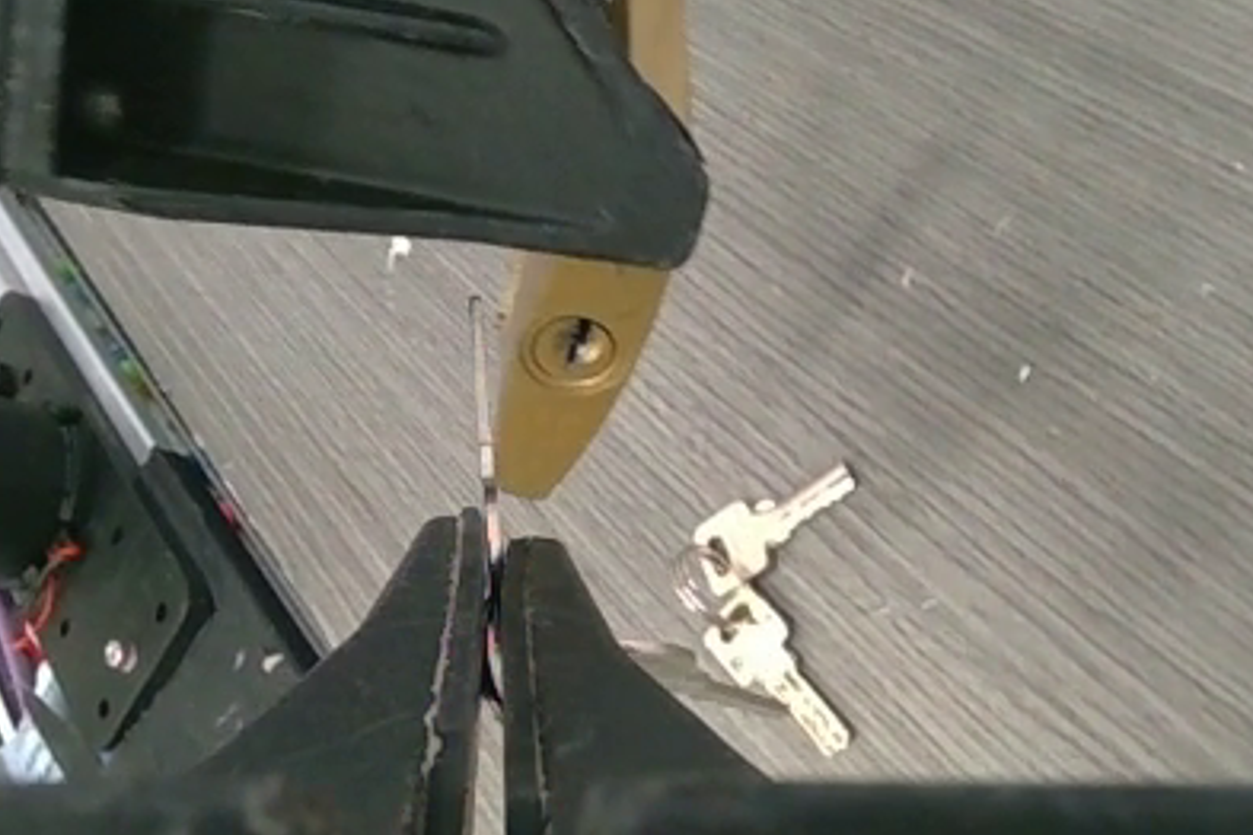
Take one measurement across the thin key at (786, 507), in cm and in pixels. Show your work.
Physical span ~ 3.8 cm
Endpoints: (704, 569), (842, 465)
Span in the image = sqrt((842 - 704)**2 + (569 - 465)**2) = 173 px
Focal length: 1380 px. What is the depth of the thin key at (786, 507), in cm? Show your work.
Depth = focal length * physical span / span in the image = 1380 * 3.8 / 173 = 30.3 cm
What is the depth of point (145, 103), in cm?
15.4
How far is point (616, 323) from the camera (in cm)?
19.2
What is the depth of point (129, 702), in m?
0.437
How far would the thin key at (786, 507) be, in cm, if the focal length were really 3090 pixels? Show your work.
Depth = focal length * physical span / span in the image = 3090 * 3.8 / 173 = 67.9 cm
